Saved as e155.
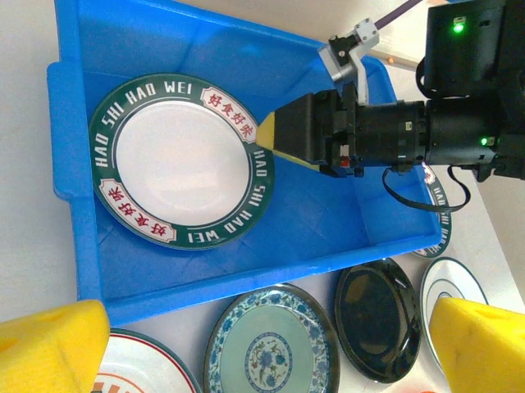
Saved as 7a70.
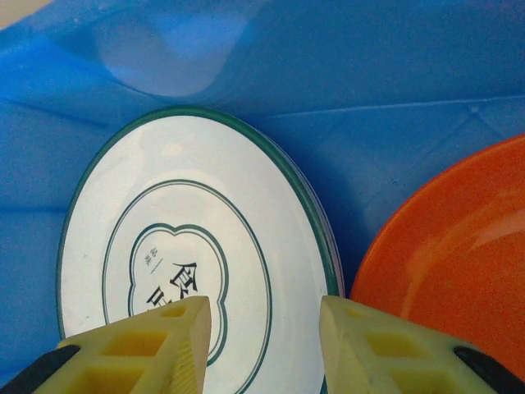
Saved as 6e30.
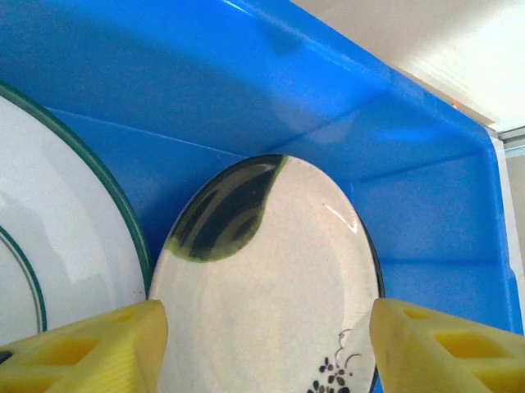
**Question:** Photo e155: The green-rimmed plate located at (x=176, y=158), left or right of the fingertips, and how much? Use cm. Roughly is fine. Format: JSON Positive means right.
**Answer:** {"right_cm": -8}

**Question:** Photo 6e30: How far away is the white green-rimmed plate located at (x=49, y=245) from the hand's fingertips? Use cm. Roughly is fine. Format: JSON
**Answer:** {"result_cm": 7}

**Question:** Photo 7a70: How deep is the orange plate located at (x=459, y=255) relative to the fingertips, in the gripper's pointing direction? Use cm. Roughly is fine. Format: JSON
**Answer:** {"result_cm": 2}

